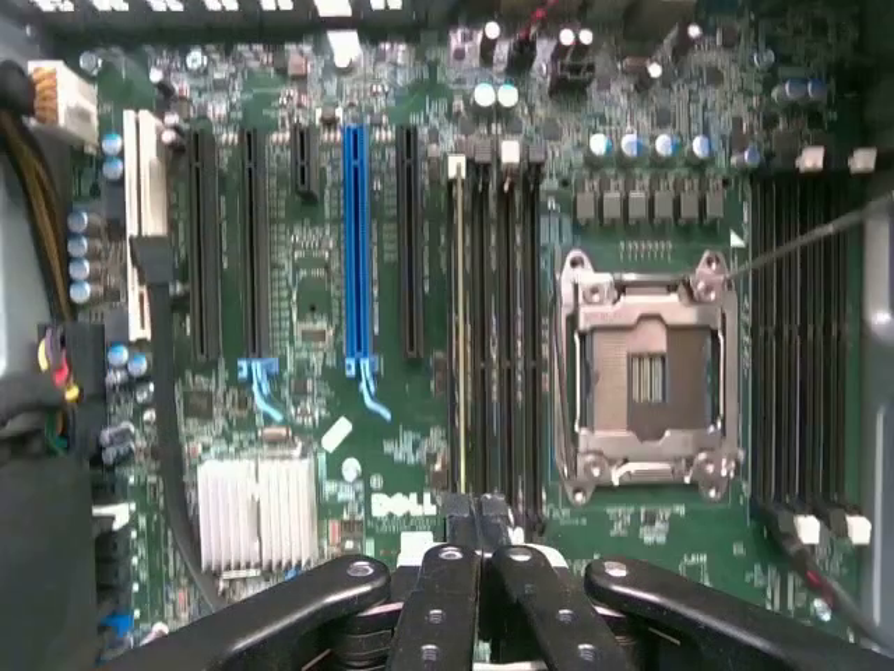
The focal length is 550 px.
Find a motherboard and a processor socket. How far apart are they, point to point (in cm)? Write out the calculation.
Motherboard: at (457, 243), depth ≈ 21.8 cm
Processor socket: at (647, 343), depth ≈ 21.9 cm
Offset in the image plane ≈ 8.5 cm
Depth offset = 21.9 - 21.8 = 0.1 cm
Straight-line distance = sqrt(offset in the image plane^2 + depth offset^2) = sqrt(8.5^2 + 0.1^2) = 8.5 cm
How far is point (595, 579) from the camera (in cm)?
9.8
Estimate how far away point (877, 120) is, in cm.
21.6
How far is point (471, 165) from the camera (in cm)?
20.7
